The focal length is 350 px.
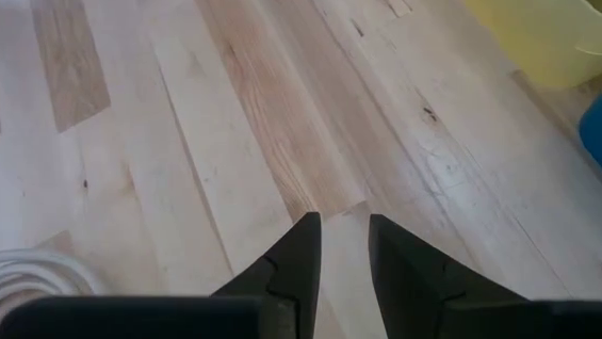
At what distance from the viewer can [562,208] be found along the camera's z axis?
17.6 cm

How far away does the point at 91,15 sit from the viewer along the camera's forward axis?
29.2 centimetres

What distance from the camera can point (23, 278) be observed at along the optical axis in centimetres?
23.2

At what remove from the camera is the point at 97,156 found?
0.25 meters

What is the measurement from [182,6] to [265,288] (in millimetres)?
273

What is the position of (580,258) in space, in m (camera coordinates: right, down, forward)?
(0.141, 0.045, 0.168)

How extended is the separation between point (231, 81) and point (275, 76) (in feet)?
0.10

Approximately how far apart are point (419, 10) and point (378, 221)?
18.7 cm

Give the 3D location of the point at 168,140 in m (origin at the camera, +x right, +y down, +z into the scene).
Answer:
(-0.090, -0.020, 0.240)

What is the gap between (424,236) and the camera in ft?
0.61

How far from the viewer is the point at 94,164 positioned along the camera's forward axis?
247 mm

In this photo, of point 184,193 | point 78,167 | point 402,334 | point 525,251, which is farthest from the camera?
point 78,167

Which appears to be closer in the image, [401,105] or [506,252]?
[506,252]

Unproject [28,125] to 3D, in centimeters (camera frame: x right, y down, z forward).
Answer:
(-20.8, -3.4, 27.1)

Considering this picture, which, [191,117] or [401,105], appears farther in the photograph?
[191,117]

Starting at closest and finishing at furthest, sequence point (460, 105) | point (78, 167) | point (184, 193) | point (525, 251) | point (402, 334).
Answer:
point (402, 334), point (525, 251), point (460, 105), point (184, 193), point (78, 167)

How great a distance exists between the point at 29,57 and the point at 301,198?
26.4cm

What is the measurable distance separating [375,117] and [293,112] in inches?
2.08

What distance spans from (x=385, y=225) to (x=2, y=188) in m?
0.29

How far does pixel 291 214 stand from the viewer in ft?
0.68

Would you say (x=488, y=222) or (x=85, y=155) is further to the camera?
(x=85, y=155)

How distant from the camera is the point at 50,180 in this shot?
251 mm

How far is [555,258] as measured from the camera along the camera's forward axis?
0.559 ft
